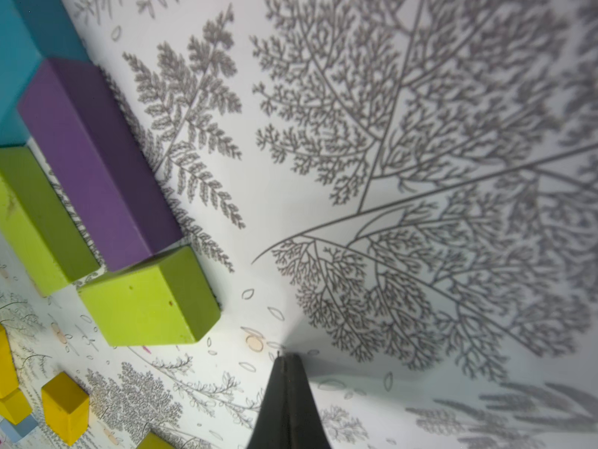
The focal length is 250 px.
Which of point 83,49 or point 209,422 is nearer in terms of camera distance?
point 83,49

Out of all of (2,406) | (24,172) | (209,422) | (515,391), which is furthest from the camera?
(2,406)

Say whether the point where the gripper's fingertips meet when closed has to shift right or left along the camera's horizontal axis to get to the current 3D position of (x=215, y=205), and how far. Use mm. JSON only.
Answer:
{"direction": "left", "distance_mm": 23}

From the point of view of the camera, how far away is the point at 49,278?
0.353 ft

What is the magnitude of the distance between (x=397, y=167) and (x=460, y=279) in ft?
0.101

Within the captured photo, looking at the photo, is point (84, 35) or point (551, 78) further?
point (84, 35)

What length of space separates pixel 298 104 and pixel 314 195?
0.072ft

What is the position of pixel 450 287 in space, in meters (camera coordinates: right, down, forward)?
(0.039, 0.015, 0.067)

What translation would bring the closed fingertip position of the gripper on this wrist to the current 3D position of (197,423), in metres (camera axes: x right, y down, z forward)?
(-0.051, 0.052, 0.041)

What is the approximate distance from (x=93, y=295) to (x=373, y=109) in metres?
0.119

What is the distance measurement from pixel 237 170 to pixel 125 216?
38mm

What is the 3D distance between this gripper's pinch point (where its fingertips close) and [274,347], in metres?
0.008

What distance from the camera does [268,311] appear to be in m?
0.090

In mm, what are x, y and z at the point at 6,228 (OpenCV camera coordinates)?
(-133, 2, 105)

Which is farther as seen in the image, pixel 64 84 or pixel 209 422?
pixel 209 422

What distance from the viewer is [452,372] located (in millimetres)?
75

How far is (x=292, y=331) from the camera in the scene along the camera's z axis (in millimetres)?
90

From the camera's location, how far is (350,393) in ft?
0.297

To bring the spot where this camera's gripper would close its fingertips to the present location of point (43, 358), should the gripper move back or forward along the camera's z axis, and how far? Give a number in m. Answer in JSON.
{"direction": "forward", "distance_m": 0.092}

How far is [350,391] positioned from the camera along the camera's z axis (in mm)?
90

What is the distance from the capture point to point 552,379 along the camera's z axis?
0.067 metres

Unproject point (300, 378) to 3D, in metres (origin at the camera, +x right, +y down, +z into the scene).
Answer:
(0.000, 0.046, 0.080)

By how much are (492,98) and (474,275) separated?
0.122ft

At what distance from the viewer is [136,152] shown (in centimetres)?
8.0

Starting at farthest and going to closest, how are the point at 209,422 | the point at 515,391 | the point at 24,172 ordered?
the point at 209,422, the point at 24,172, the point at 515,391

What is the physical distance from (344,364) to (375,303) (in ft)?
0.088

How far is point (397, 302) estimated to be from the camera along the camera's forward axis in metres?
0.073
